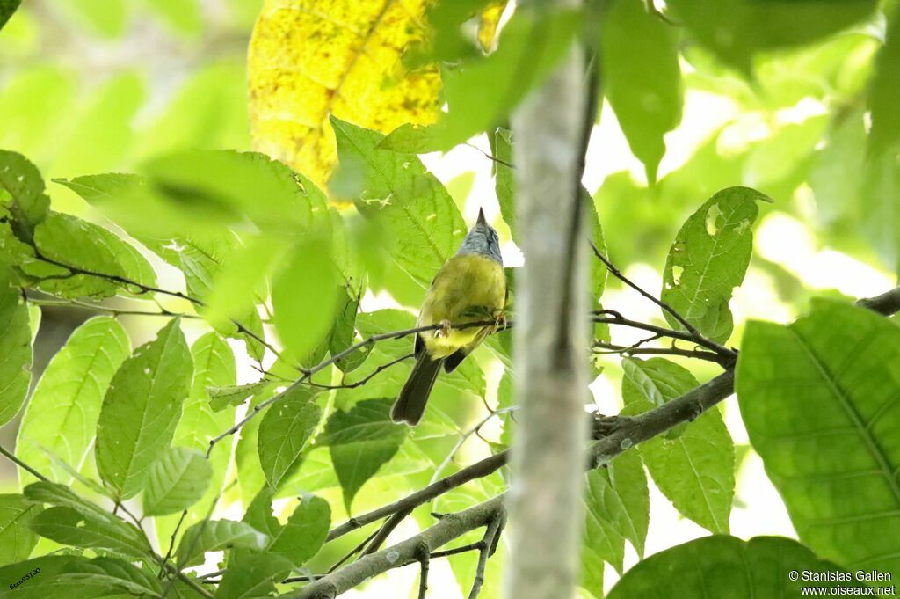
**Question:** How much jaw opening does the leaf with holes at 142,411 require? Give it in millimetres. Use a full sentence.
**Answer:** The real-world width of the leaf with holes at 142,411 is close to 40 mm.

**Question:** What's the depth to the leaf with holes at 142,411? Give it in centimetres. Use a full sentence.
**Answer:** The leaf with holes at 142,411 has a depth from the camera of 71.7 cm.

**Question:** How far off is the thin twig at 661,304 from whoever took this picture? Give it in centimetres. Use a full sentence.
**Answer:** The range from the camera to the thin twig at 661,304 is 73.0 cm.

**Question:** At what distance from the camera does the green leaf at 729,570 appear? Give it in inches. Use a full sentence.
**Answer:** In this image, the depth of the green leaf at 729,570 is roughly 25.6 in.

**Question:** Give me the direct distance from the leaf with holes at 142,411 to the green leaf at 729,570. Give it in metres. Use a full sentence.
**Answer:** The direct distance between the leaf with holes at 142,411 and the green leaf at 729,570 works out to 0.315 m.

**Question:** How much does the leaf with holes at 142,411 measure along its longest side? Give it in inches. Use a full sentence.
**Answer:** The longest measurement of the leaf with holes at 142,411 is around 3.8 in.

